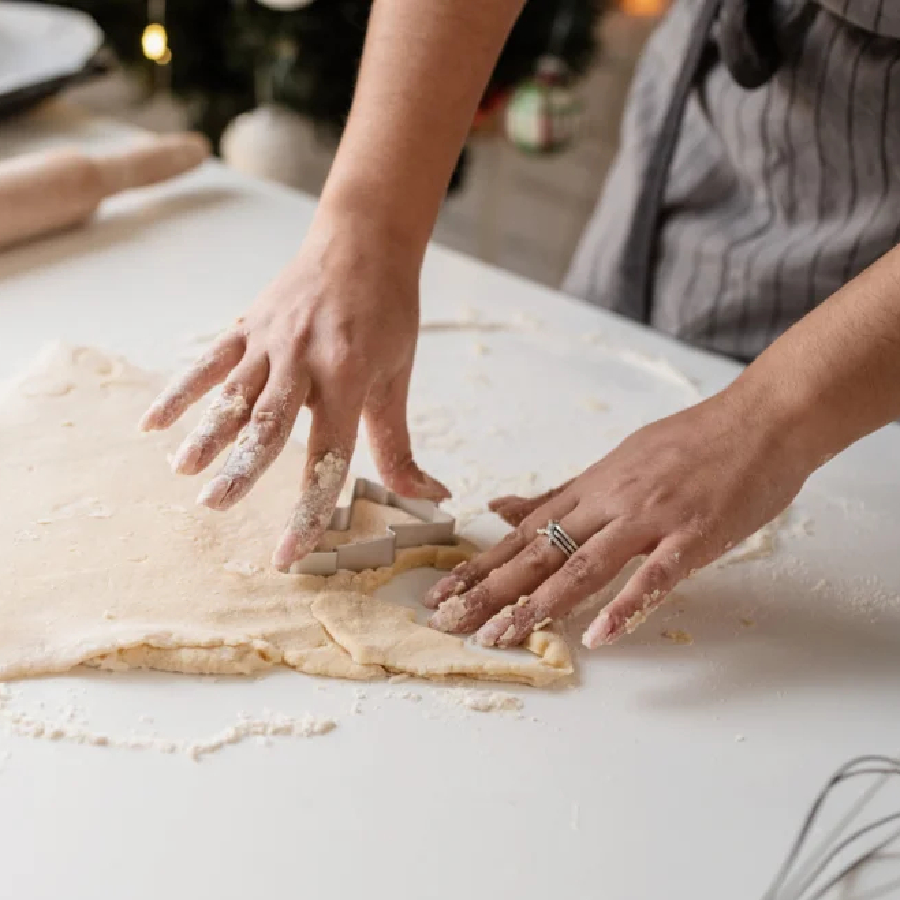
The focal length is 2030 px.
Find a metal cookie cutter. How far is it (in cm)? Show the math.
Pixel: (377, 545)
Edges: (292, 564), (444, 512)
Size in the image = sqrt((444 - 292)**2 + (564 - 512)**2) = 161 px
True size ~ 7.8 cm
Distance = focal length * true size / size in the image = 2030 * 7.8 / 161 = 98.3 cm
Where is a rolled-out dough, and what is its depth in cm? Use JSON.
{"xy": [77, 549], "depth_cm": 96.1}
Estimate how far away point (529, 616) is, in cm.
93.1
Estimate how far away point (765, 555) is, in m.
1.010
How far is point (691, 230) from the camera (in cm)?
122.3
